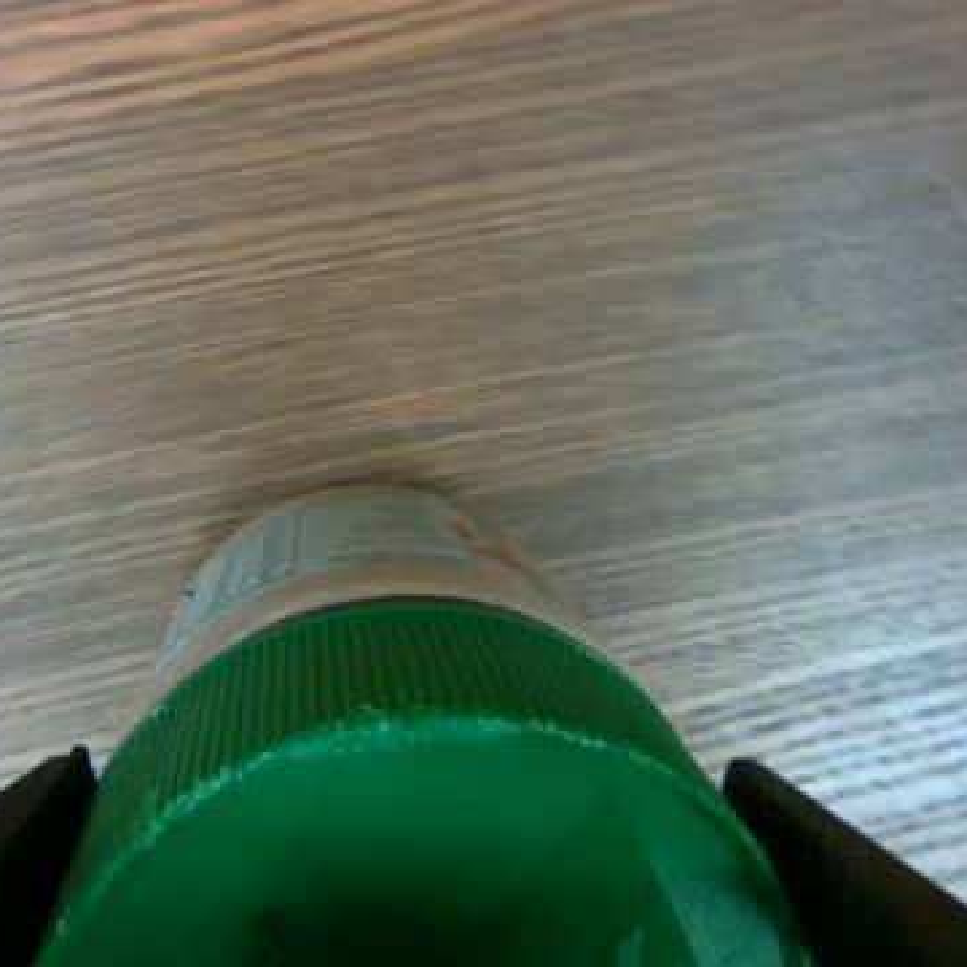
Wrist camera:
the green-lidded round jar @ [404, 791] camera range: 6.6 cm
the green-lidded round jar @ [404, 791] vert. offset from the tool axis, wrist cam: 2.3 cm up
